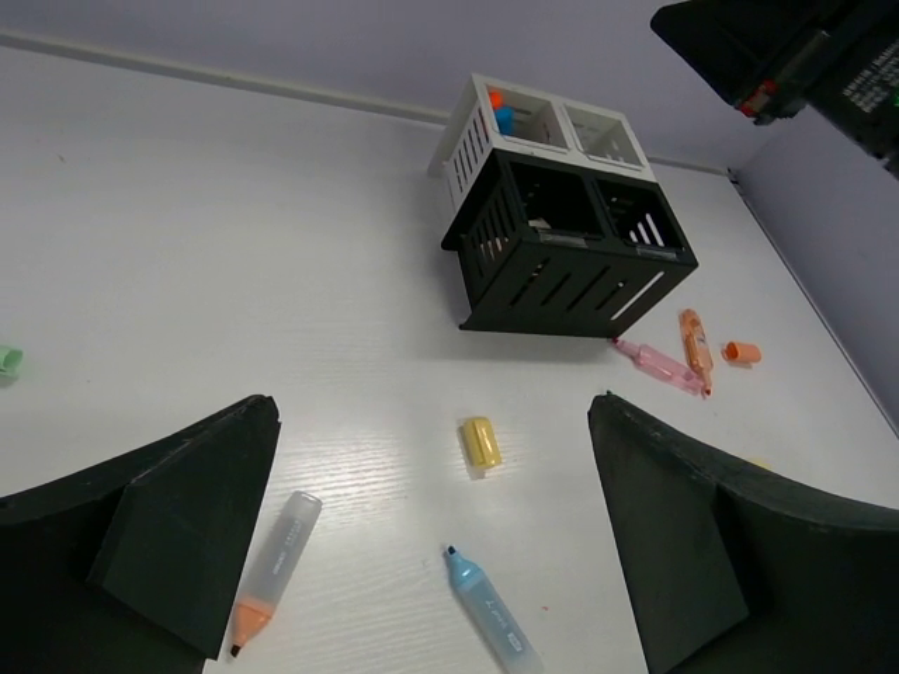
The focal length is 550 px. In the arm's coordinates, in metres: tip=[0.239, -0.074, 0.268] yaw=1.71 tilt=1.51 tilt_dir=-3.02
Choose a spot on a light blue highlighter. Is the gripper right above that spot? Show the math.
Light blue highlighter: pixel (469, 582)
Going straight down, the gripper lands at: (296, 594)
Gap right in the picture ≈ 0.117 m
Gap up in the picture ≈ 0.015 m
Picture right, in the arm's axes = (cos(yaw), sin(yaw)) = (cos(1.71), sin(1.71)) = (-0.139, 0.990)
Picture up, in the arm's axes = (-sin(yaw), cos(yaw)) = (-0.990, -0.139)
Move = gap right × picture right + gap up × picture up = 0.117 × (-0.139, 0.990) + 0.015 × (-0.990, -0.139) = (-0.031, 0.114) m
Target = tip + move = (0.239, -0.074) + (-0.031, 0.114) = (0.208, 0.040) m
Length of the move = √((-0.031)² + 0.114²) = 0.118 m
Lined up (within 0.02 m)? 0.118 ≥ 0.02, so no
